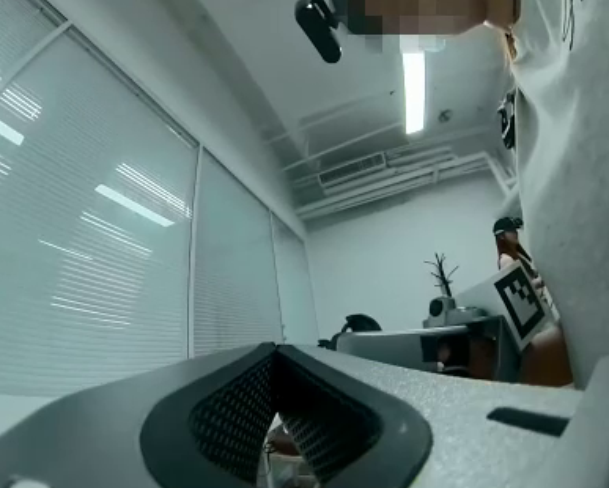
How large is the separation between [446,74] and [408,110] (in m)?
0.90

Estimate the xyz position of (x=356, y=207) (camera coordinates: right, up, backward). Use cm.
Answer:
(82.0, 57.6, -365.7)

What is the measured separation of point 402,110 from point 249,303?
9.483 ft

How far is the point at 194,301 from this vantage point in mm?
1113

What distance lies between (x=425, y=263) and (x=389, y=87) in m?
2.25

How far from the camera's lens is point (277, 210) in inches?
106.18

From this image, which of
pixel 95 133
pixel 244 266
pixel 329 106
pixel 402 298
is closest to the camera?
pixel 95 133

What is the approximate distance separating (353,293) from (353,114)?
2.32 meters

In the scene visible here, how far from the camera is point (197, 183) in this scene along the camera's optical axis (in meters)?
1.35

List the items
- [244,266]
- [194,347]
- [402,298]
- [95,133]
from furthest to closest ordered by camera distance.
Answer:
[402,298]
[244,266]
[194,347]
[95,133]

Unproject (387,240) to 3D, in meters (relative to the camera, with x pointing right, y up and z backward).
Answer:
(1.183, 0.048, -3.291)

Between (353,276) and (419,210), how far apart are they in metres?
1.37

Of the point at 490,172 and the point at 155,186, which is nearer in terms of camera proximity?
the point at 155,186

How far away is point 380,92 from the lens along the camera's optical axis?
241.4cm

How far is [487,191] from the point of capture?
9.920 ft

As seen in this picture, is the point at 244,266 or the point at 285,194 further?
the point at 285,194

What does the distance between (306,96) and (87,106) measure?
2201mm

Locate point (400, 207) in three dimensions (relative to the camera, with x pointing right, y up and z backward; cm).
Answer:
(143.6, 53.7, -340.1)

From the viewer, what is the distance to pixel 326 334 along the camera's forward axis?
9.894 feet

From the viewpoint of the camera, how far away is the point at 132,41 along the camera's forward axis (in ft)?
2.98

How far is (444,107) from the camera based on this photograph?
2.59 m

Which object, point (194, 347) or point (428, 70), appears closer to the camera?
point (194, 347)

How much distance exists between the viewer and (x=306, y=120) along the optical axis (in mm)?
2661
